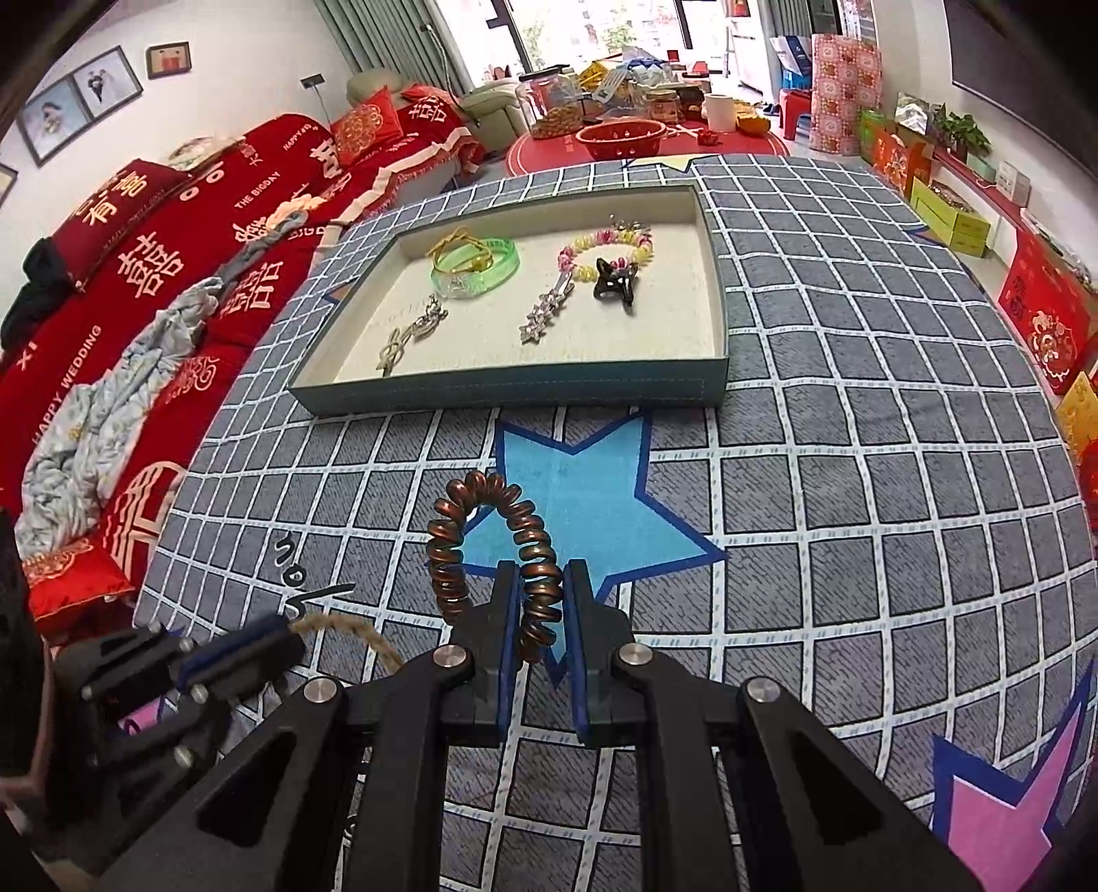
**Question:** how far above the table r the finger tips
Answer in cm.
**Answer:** 4.9

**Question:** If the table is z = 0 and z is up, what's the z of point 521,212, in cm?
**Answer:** 2.6

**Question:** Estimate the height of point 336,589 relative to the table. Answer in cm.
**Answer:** 0.0

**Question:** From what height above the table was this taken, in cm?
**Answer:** 17.3

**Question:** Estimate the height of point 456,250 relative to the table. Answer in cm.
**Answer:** 2.0

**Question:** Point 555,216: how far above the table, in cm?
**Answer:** 1.7

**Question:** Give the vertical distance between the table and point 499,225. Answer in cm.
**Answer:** 1.8

